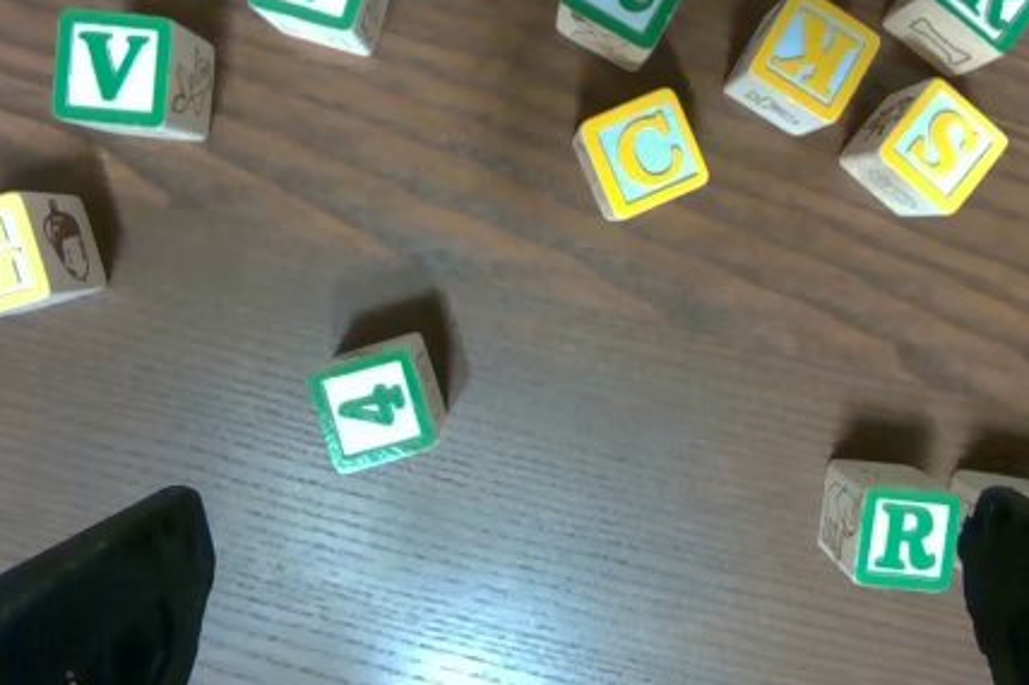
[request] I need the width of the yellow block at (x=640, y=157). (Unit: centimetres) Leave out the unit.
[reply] 3.2
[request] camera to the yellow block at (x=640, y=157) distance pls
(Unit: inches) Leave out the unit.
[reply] 8.7
